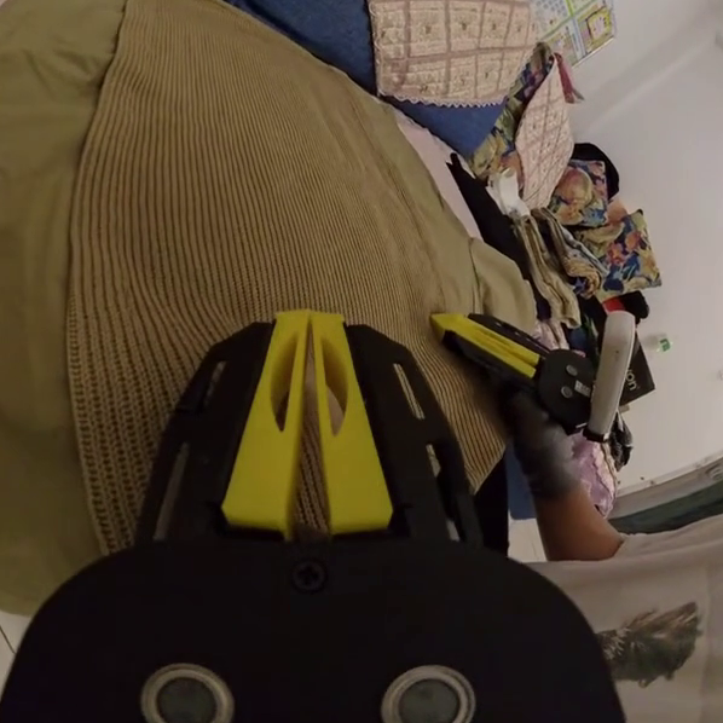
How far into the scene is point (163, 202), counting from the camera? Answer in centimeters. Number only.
25.8

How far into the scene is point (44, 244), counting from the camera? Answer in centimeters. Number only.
16.1

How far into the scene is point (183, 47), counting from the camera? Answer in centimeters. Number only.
33.9

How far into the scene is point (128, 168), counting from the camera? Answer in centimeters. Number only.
23.8

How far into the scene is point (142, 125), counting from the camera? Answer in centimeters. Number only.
25.9

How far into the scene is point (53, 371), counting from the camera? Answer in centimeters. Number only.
14.6

